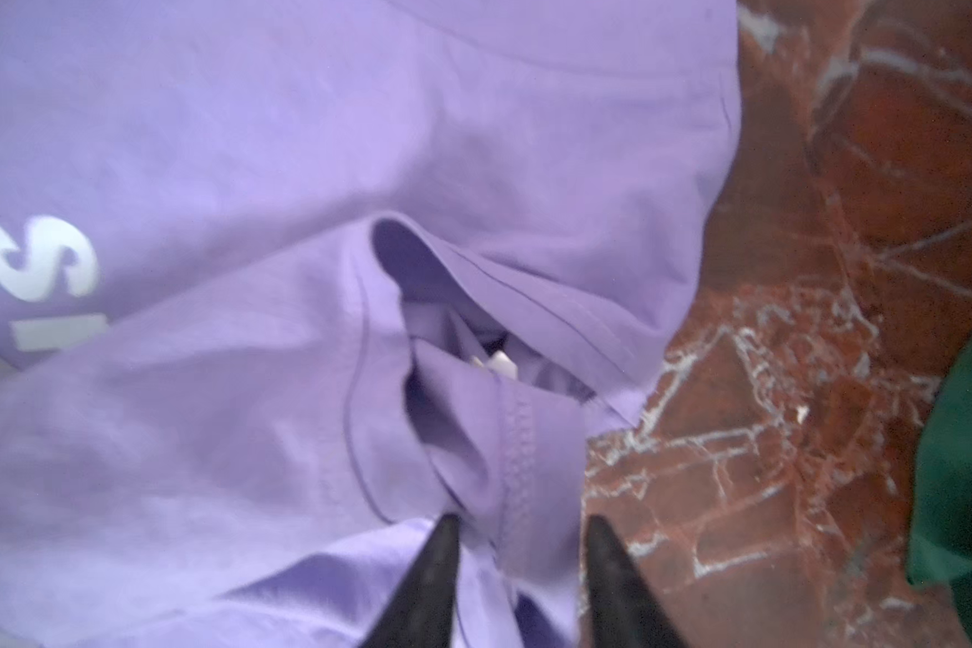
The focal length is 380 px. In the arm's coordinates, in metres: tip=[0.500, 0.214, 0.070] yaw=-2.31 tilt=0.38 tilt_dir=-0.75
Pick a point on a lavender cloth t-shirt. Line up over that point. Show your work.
Lavender cloth t-shirt: at (329, 186)
Where the gripper would land: (514, 531)
Error right in the picture ≈ -0.062 m
Error up in the picture ≈ 0.087 m
Picture right, in the arm's axes = (cos(yaw), sin(yaw)) = (cos(-2.31), sin(-2.31)) = (-0.674, -0.739)
Picture up, in the arm's axes = (-sin(yaw), cos(yaw)) = (0.739, -0.674)
Move = error right × picture right + error up × picture up = -0.062 × (-0.674, -0.739) + 0.087 × (0.739, -0.674) = (0.106, -0.013) m
Goal = tip + move = (0.500, 0.214) + (0.106, -0.013) = (0.606, 0.201) m
Distance to move = √(0.106² + (-0.013)²) = 0.107 m
Lined up already (within 0.02 m)? 0.107 ≥ 0.02, so no
